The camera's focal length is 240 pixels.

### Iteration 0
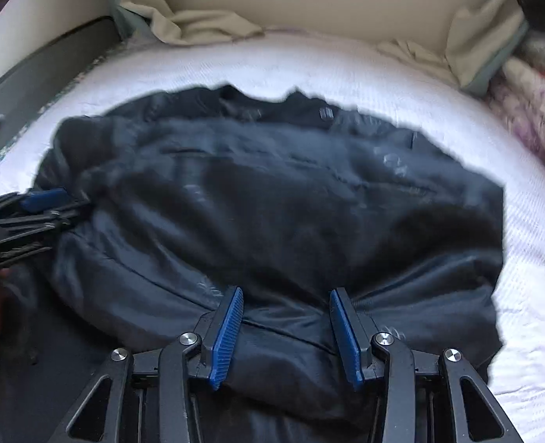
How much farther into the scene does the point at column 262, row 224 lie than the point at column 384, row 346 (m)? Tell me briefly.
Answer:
0.056 m behind.

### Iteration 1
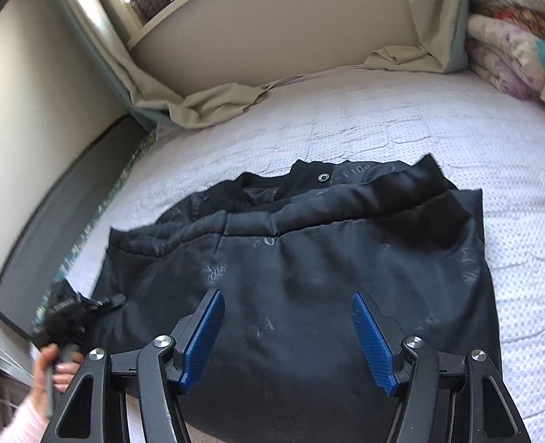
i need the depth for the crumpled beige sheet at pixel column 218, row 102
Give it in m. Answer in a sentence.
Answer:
It's 0.772 m away.
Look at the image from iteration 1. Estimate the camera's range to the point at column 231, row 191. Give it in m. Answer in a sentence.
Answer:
It's roughly 0.371 m from the lens.
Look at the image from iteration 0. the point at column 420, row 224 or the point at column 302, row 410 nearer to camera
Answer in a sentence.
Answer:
That would be the point at column 302, row 410.

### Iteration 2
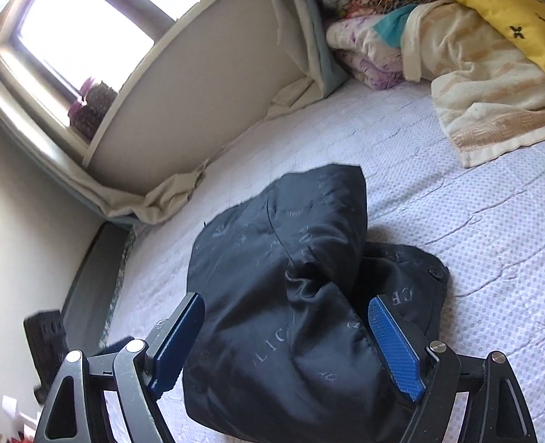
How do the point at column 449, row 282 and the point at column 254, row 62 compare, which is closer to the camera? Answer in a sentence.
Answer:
I'd say the point at column 449, row 282.
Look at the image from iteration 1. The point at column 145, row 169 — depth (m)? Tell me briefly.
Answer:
Approximately 0.802 m.
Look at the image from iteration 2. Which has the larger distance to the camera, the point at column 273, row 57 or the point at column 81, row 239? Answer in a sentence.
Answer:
The point at column 81, row 239 is more distant.
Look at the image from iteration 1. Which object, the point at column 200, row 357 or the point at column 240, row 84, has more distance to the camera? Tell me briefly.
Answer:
Looks like the point at column 240, row 84.
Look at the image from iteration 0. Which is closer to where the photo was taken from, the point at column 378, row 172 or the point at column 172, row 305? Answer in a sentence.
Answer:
The point at column 172, row 305 sits closer.
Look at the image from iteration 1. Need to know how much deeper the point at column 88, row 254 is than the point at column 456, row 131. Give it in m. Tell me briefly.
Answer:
Looks like 0.315 m.
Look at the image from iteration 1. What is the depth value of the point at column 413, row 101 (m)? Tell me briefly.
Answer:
Maybe 0.384 m.
